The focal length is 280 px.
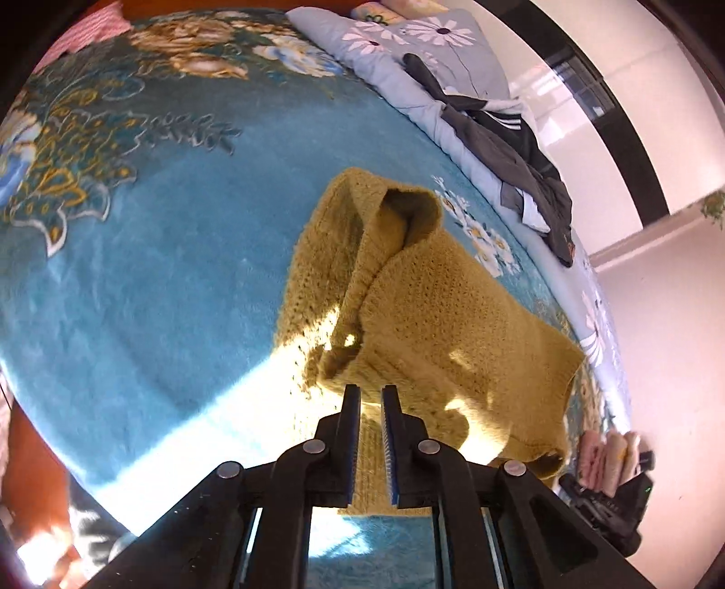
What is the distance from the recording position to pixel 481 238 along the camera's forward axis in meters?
0.417

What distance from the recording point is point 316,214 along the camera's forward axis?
0.206 meters

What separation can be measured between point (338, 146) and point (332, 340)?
0.246 m

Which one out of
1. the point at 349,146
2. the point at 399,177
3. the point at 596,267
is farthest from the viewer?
the point at 596,267

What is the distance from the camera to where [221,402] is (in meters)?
0.140

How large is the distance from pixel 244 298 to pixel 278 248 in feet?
0.164

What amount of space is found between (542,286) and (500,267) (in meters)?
0.206

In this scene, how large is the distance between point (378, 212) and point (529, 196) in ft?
1.430

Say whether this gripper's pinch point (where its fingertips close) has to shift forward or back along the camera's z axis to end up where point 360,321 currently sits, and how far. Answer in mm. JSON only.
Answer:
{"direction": "forward", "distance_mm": 41}

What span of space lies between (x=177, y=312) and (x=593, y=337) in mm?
878

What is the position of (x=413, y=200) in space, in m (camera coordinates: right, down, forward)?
(0.038, -0.096, 0.209)

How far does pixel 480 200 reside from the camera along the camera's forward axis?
481 mm

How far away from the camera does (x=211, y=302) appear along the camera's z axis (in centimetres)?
15.5

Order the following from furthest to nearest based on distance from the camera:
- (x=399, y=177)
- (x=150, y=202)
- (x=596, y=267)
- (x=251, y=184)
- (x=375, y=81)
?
(x=596, y=267) → (x=375, y=81) → (x=399, y=177) → (x=251, y=184) → (x=150, y=202)

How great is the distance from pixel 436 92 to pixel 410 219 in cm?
48.1

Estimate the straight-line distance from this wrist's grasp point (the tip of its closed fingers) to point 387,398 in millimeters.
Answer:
26

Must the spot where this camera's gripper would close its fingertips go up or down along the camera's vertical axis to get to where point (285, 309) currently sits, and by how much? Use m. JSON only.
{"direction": "up", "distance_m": 0.041}

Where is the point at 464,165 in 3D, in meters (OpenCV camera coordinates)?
(0.191, -0.301, 0.461)

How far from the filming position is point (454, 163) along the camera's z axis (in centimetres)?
47.4

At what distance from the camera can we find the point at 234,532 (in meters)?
0.048

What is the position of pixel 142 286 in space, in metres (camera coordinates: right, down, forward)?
(-0.137, -0.020, 0.129)

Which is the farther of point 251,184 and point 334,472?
point 251,184

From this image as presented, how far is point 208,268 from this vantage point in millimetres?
159

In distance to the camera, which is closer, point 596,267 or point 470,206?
point 470,206

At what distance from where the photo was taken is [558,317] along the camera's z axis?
0.545 meters

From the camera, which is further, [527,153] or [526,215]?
[527,153]

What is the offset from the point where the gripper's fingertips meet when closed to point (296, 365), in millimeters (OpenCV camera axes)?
(-44, -6, 41)
